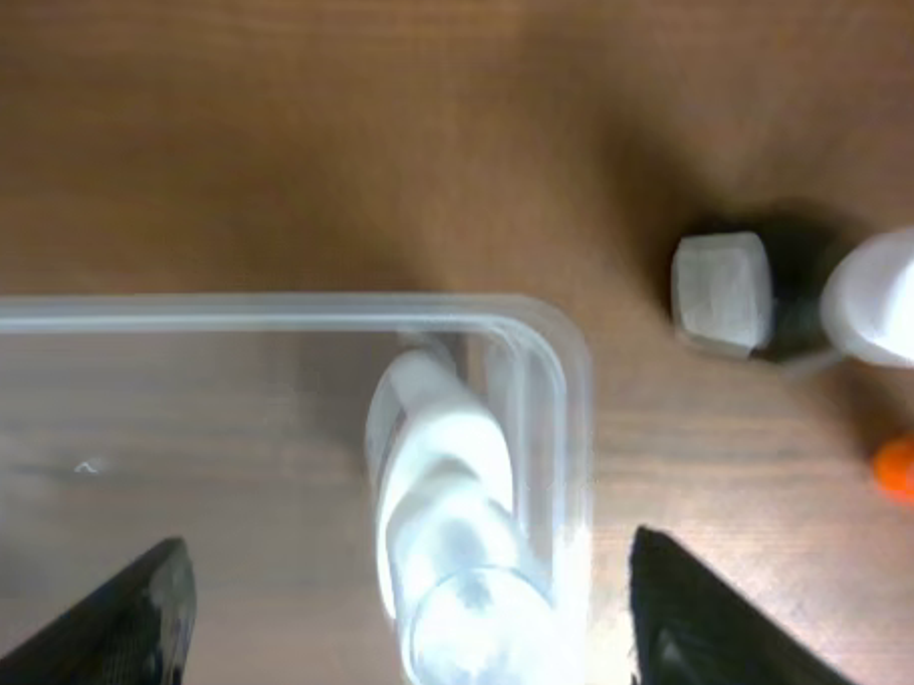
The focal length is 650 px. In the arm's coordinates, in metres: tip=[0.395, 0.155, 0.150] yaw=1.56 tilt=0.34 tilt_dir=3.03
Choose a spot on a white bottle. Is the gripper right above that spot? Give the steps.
White bottle: pixel (461, 575)
Where the gripper would land: (376, 440)
Offset right in the picture ≈ 0.015 m
Offset up in the picture ≈ -0.012 m
Picture right, in the arm's axes = (cos(yaw), sin(yaw)) = (cos(1.56), sin(1.56)) = (0.011, 1.000)
Picture up, in the arm's axes = (-sin(yaw), cos(yaw)) = (-1.000, 0.011)
Move = offset right × picture right + offset up × picture up = 0.015 × (0.011, 1.000) + (-0.012) × (-1.000, 0.011) = (0.012, 0.015) m
Goal = tip + move = (0.395, 0.155) + (0.012, 0.015) = (0.407, 0.170) m
Length of the move = √(0.012² + 0.015²) = 0.019 m
Lined up (within 0.02 m)? 0.019 < 0.02, so yes
